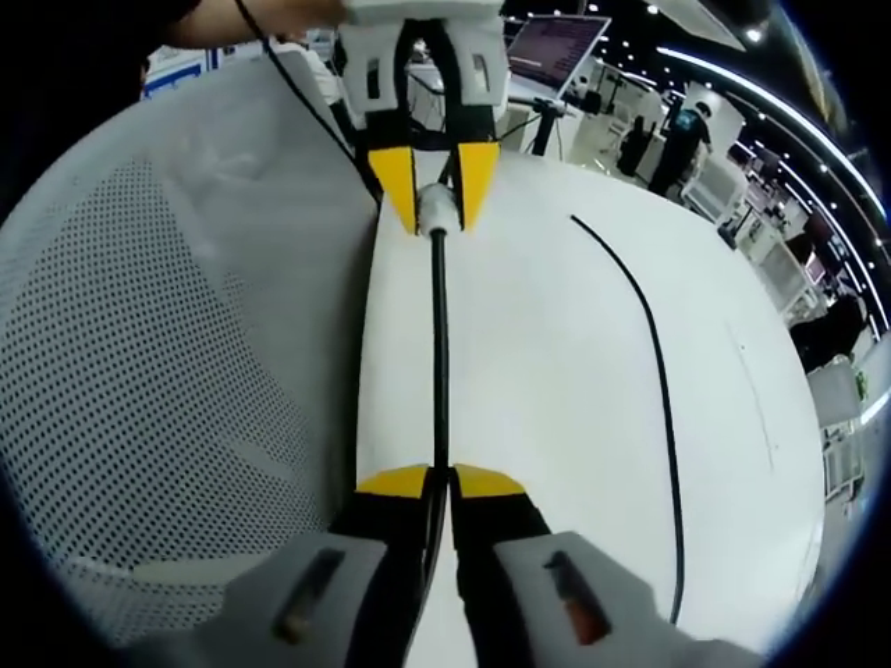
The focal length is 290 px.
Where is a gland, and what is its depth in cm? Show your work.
Pixel: (436, 212)
Edges: (418, 211), (456, 206)
Size in the image = √((456 − 418)² + (211 − 206)²) = 38 px
Real size ≈ 1.9 cm
Depth = focal length × real size / size in the image = 290 × 1.9 / 38 = 14.5 cm
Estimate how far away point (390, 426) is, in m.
0.196
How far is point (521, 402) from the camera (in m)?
0.218
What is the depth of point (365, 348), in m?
0.228
